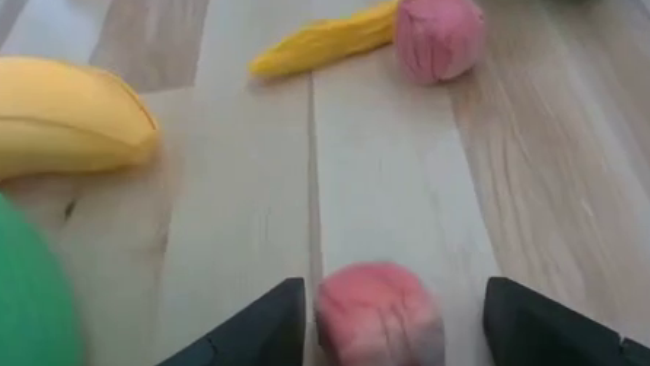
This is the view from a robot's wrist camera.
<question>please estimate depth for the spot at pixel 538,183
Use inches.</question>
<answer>The camera is 5.1 inches from the spot at pixel 538,183.</answer>
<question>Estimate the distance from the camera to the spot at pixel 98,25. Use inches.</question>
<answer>Around 8.3 inches.</answer>
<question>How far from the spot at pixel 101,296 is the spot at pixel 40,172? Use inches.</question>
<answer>Somewhere around 2.2 inches.</answer>
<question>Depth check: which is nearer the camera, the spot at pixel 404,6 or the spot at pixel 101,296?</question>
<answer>I'd say the spot at pixel 101,296.</answer>
